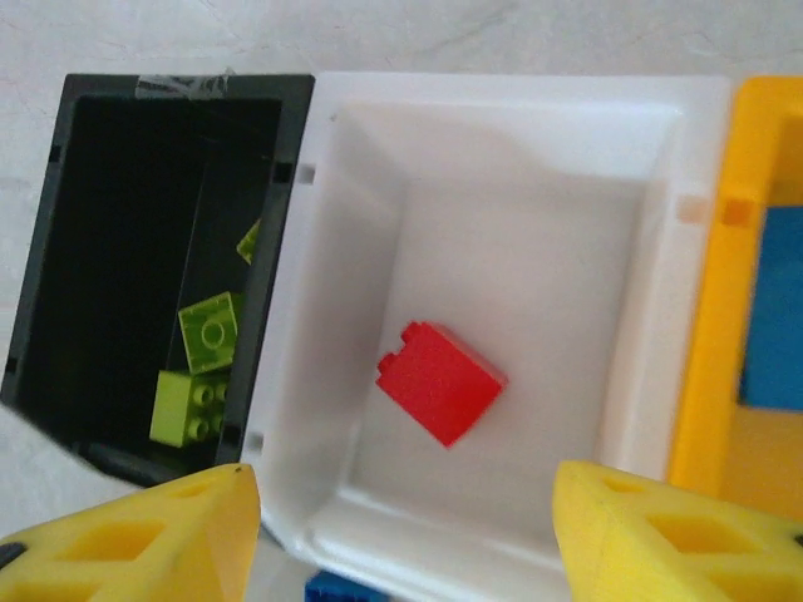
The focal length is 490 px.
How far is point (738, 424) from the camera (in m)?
0.178
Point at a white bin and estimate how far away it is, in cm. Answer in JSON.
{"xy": [502, 163], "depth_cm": 18.7}
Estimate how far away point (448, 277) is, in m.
0.222
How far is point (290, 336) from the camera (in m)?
0.160
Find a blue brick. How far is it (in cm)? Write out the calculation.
Location: (772, 314)
Edges: (771, 208), (771, 408)
Apparent size = 408 − 208 = 200 px
Actual size ≈ 6.2 cm
Distance = focal length × actual size / apparent size = 490 × 6.2 / 200 = 15.2 cm
